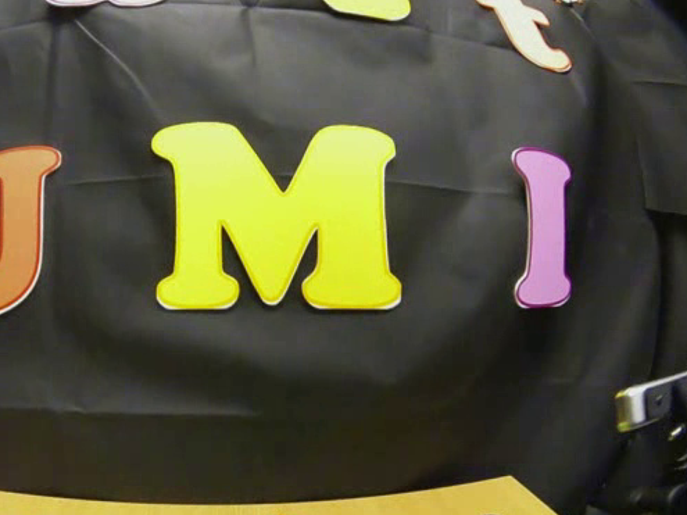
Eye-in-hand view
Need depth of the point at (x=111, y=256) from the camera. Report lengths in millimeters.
569 millimeters.

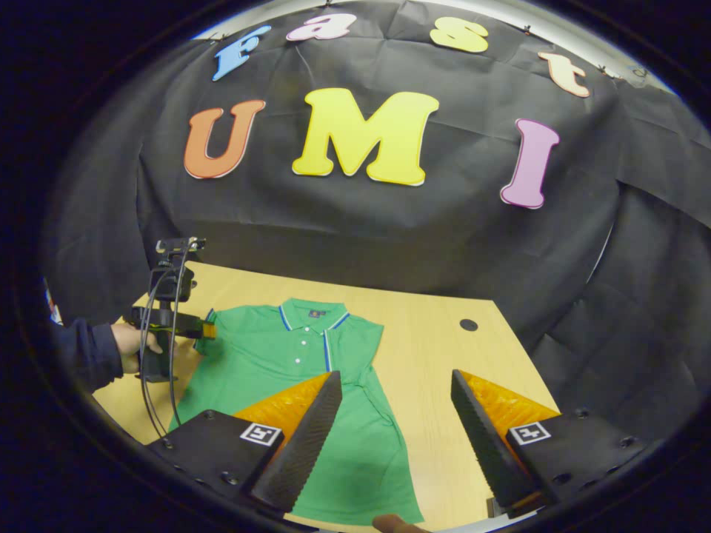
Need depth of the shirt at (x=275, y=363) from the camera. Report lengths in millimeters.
423 millimeters.

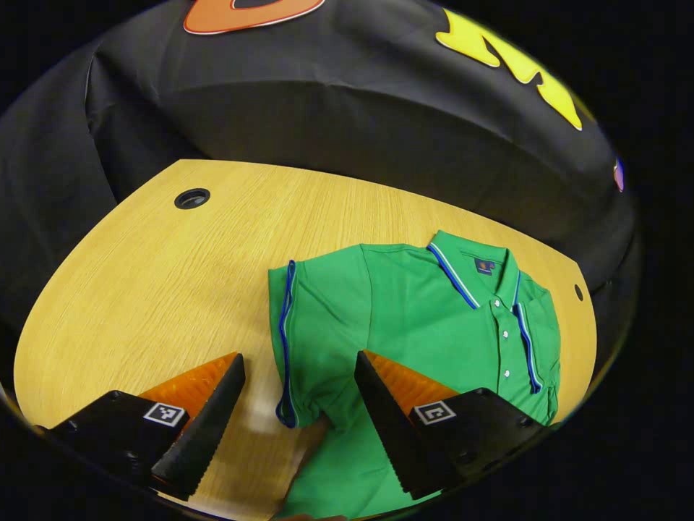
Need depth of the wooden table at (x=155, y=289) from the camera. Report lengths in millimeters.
173 millimeters.

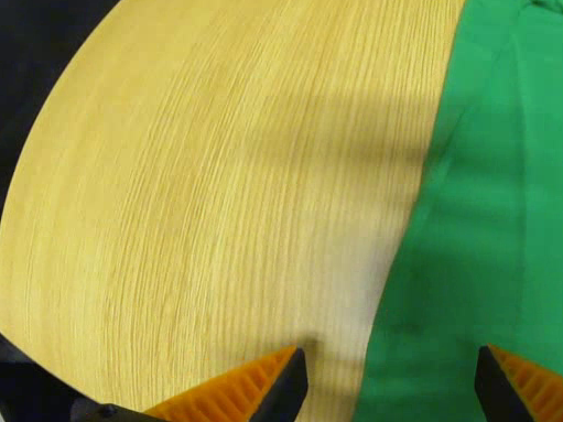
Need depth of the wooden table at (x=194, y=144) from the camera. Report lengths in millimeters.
228 millimeters.

